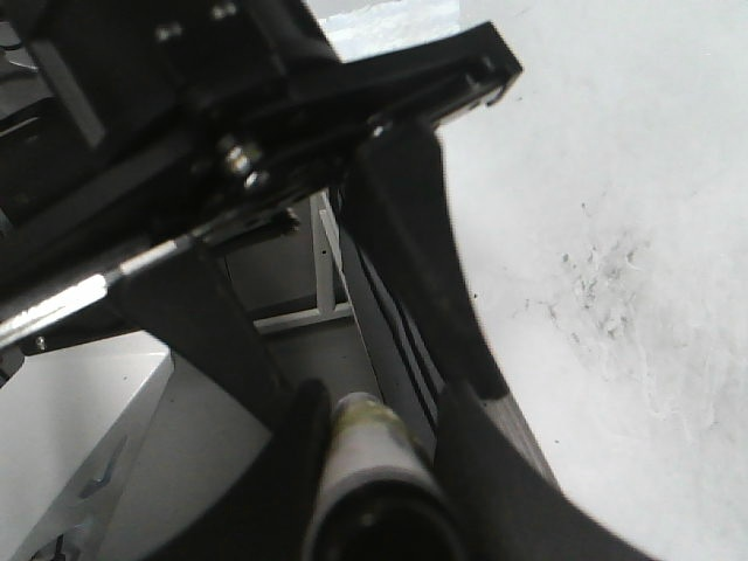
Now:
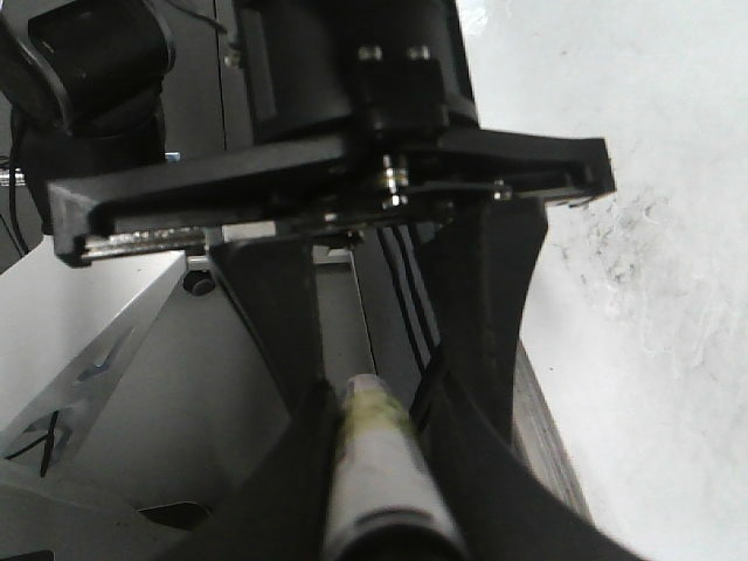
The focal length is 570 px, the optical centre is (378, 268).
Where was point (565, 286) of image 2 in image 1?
[557, 347]
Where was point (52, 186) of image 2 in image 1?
moved
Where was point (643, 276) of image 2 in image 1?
[637, 329]
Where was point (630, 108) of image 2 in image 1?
[595, 149]
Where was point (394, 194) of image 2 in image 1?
moved
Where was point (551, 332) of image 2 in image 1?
[550, 400]
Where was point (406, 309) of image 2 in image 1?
[411, 368]
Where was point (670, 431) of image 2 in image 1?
[693, 505]
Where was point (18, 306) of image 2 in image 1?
[8, 433]
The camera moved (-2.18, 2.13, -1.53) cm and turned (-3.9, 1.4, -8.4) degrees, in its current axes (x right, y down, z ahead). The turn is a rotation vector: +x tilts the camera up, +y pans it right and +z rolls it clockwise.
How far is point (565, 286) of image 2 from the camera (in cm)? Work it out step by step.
Same point in image 1: (557, 347)
Lens distortion: small
Without the rotation = (557, 347) rotated by (3.9, -1.4, 8.4) degrees = (530, 331)
Disparity in y = 331 - 286 = 45 px
Pixels from centre = 331 - 268 = 63 px
Depth = (focal length * move down - pixels from centre * move ahead) / disparity = (570 * 2.13 - 63 * (-1.53)) / 45 = (1214.1 - (-96.39)) / 45 = 1310.49 / 45 = 29.1 cm
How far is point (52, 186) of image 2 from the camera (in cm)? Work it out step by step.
Same point in image 1: it moved, so can't triangulate
Depth ~ 13.5 cm
